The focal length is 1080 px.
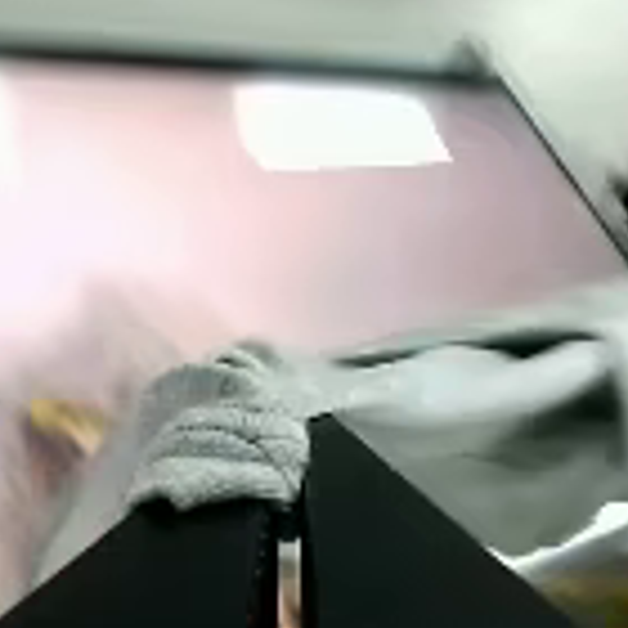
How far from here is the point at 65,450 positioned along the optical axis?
80.0 centimetres

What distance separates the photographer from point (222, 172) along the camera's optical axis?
1.08 meters

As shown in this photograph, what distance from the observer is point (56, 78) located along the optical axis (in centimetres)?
104.7

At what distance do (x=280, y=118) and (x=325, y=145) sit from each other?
0.06 metres

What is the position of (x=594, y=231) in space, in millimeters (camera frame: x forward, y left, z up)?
(1367, -354, 105)

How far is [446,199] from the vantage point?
4.085ft

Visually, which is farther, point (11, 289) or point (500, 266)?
point (500, 266)

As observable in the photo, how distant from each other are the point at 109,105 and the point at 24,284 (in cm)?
26.5

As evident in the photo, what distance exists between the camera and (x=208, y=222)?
102.6cm

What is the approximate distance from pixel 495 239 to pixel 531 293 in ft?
0.25

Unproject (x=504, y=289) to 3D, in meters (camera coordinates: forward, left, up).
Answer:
(1.196, -0.210, 0.027)

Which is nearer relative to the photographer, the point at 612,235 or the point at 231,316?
the point at 231,316

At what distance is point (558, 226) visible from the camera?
133.0cm

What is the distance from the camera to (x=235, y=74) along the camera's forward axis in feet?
3.93

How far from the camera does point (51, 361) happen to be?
33.11 inches

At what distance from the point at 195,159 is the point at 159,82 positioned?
0.11 m

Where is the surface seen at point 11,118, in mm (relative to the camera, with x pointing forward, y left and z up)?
(982, 279, 180)

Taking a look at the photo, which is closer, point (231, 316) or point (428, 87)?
point (231, 316)

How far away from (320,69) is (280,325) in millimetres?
425

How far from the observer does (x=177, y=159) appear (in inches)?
41.64

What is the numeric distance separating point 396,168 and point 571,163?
1.066ft
